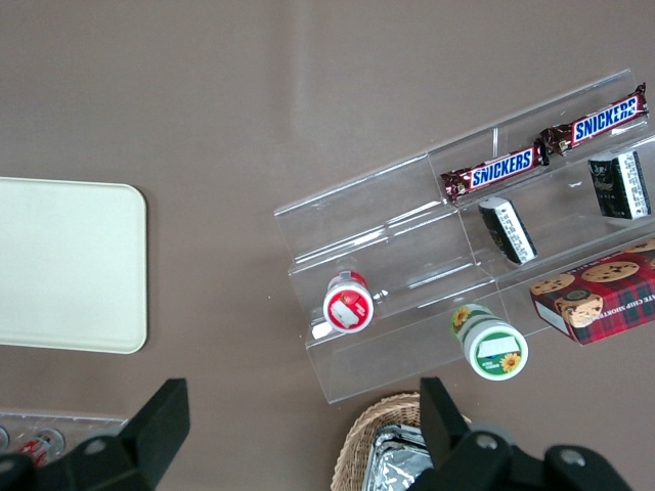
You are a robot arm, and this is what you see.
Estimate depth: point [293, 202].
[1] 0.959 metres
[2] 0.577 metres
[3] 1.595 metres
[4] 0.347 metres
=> [2] 0.577 metres
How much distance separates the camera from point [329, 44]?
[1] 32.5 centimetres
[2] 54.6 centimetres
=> [2] 54.6 centimetres
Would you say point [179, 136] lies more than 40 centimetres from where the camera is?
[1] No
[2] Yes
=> [2] Yes
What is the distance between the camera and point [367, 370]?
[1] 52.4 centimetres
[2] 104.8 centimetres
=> [1] 52.4 centimetres
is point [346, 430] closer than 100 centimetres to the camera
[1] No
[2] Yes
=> [2] Yes
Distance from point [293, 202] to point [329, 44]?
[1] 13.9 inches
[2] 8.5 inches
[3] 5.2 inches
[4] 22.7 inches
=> [2] 8.5 inches
